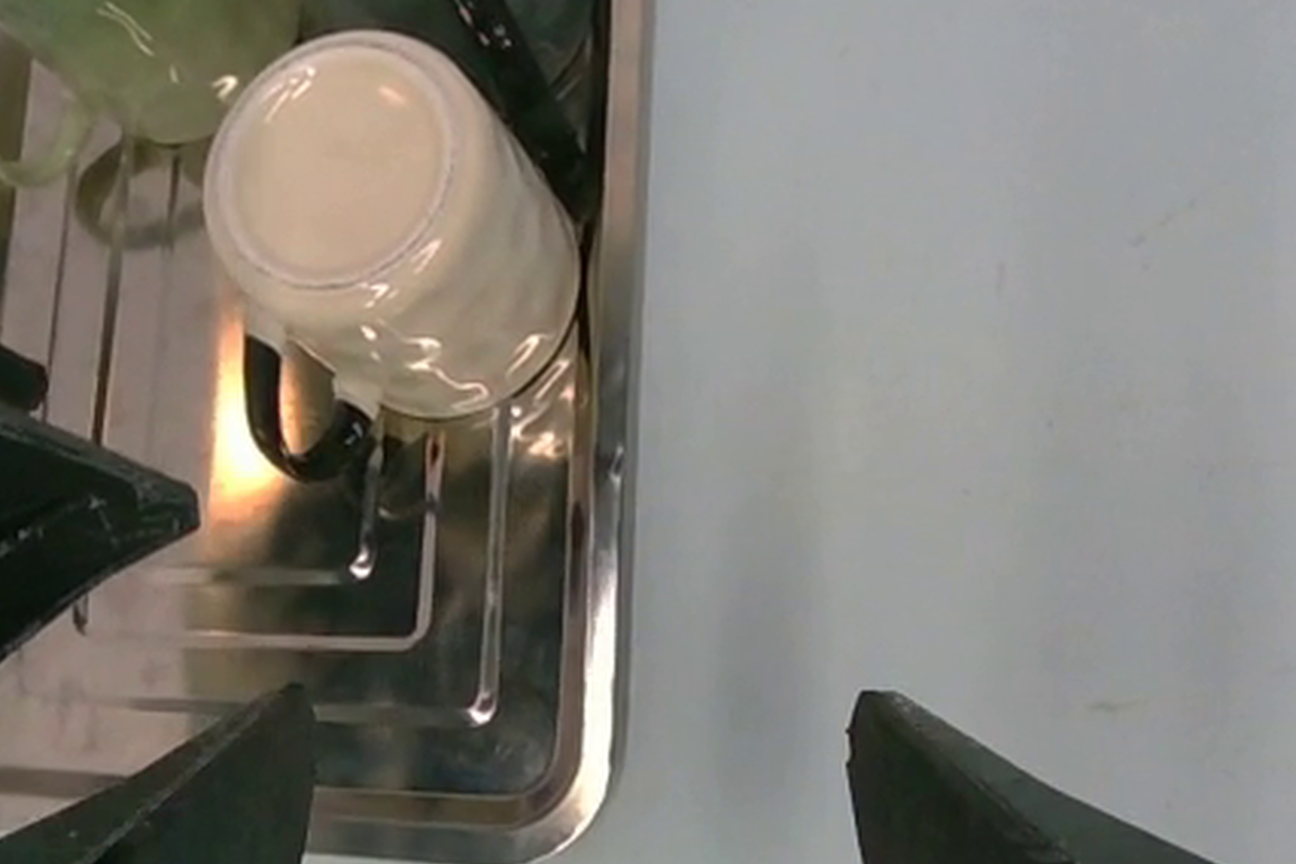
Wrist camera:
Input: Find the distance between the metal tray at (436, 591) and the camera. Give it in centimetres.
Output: approximately 37.8 cm
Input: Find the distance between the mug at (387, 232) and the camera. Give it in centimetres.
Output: approximately 30.2 cm
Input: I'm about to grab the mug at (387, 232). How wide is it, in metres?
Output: approximately 0.087 m
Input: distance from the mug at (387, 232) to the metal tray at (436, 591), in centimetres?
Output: approximately 11.9 cm
